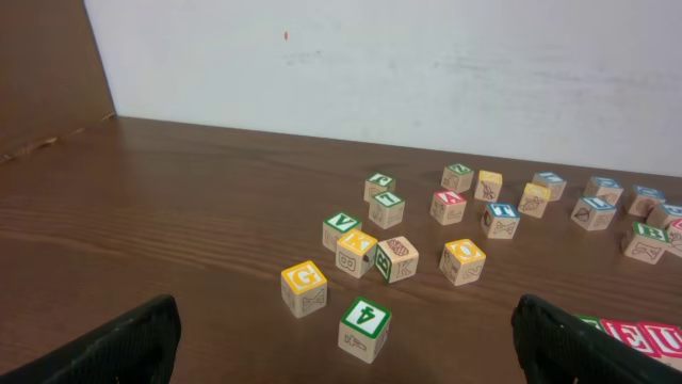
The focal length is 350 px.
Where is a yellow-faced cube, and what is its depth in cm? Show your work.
Pixel: (304, 282)
Edges: (293, 266), (315, 310)
Apparent size = sqrt((315 - 293)**2 + (310 - 266)**2) = 49 px
True size ~ 4.2 cm
Depth = focal length * true size / apparent size = 350 * 4.2 / 49 = 30.0 cm
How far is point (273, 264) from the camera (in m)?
0.348
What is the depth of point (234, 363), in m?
0.256
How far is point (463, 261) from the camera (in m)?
0.319
